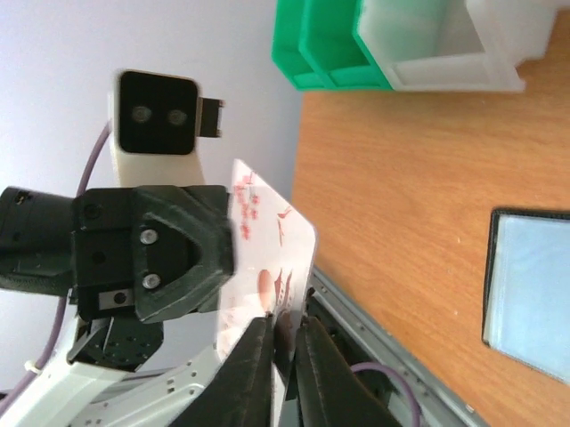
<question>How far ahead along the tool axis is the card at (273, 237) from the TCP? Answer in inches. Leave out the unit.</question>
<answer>0.6</answer>
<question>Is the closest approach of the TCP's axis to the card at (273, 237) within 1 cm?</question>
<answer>no</answer>
